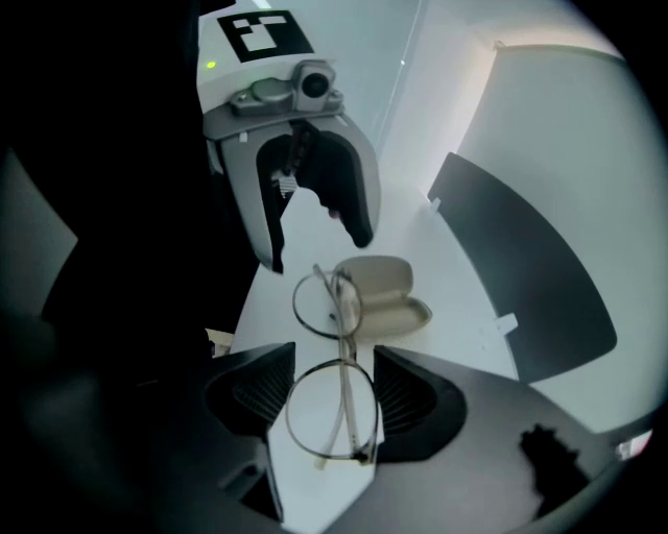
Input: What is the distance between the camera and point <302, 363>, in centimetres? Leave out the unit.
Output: 20.7
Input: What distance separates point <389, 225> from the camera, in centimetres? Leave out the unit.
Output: 46.7
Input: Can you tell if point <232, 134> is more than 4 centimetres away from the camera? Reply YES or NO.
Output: YES.
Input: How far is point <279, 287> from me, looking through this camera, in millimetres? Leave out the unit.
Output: 280
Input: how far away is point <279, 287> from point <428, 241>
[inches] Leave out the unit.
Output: 17.6
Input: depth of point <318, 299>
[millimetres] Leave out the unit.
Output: 277
